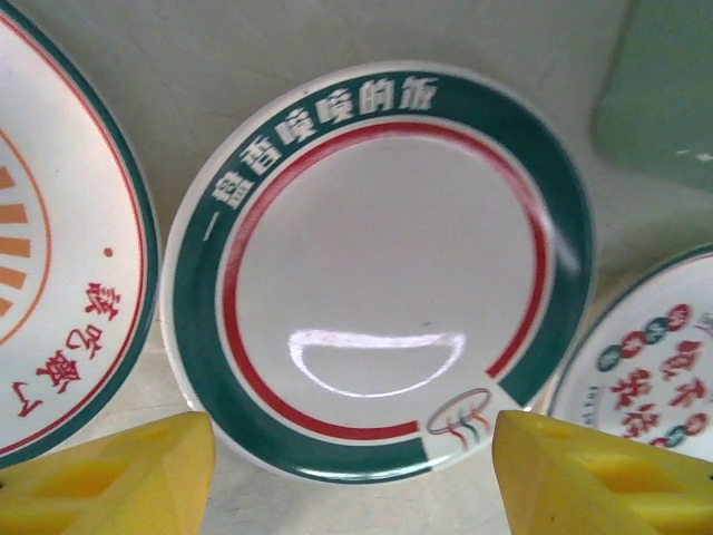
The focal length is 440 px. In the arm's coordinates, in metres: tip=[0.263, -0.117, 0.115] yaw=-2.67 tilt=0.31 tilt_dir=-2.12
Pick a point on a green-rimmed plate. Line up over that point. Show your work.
Green-rimmed plate: pixel (379, 269)
Spot straight below the gripper: (289, 287)
Offset right in the picture ≈ 0.039 m
Offset up in the picture ≈ 0.005 m
Picture right, in the arm's axes = (cos(yaw), sin(yaw)) = (cos(-2.67), sin(-2.67)) = (-0.891, -0.454)
Picture up, in the arm's axes = (-sin(yaw), cos(yaw)) = (0.454, -0.891)
Move = offset right · picture right + offset up · picture up = 0.039 · (-0.891, -0.454) + 0.005 · (0.454, -0.891) = (-0.032, -0.022) m
New position = tip + move = (0.263, -0.117) + (-0.032, -0.022) = (0.231, -0.139) m
Distance to move = √((-0.032)² + (-0.022)²) = 0.039 m
Already lined up (within 0.02 m)? 0.039 ≥ 0.02, so no
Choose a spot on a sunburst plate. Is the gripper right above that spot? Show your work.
Sunburst plate: pixel (55, 256)
Spot straight below the gripper: (289, 287)
Offset right in the picture ≈ -0.084 m
Offset up in the picture ≈ 0.020 m
Picture right, in the arm's axes = (cos(yaw), sin(yaw)) = (cos(-2.67), sin(-2.67)) = (-0.891, -0.454)
Picture up, in the arm's axes = (-sin(yaw), cos(yaw)) = (0.454, -0.891)
Move = offset right · picture right + offset up · picture up = -0.084 · (-0.891, -0.454) + 0.020 · (0.454, -0.891) = (0.084, 0.020) m
New position = tip + move = (0.263, -0.117) + (0.084, 0.020) = (0.347, -0.097) m
Distance to move = √(0.084² + 0.020²) = 0.086 m
Lined up (within 0.02 m)? 0.086 ≥ 0.02, so no
